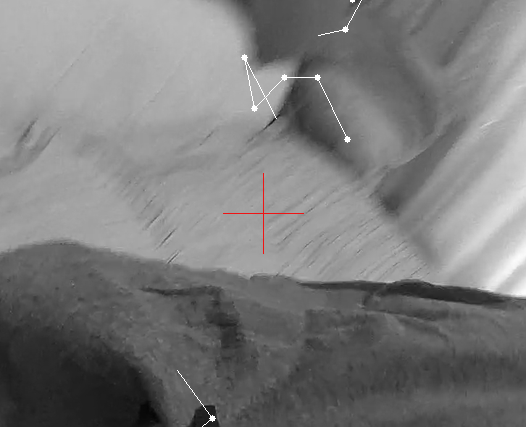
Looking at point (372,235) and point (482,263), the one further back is point (482,263).
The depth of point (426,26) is one thousand five hundred ninety-nine millimetres.
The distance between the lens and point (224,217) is eight hundred three millimetres.
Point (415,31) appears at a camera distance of one thousand six hundred twenty millimetres.
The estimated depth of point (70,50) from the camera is six hundred forty-three millimetres.
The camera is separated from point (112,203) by five hundred eighty-eight millimetres.
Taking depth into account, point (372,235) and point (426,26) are eight hundred twenty-eight millimetres apart.
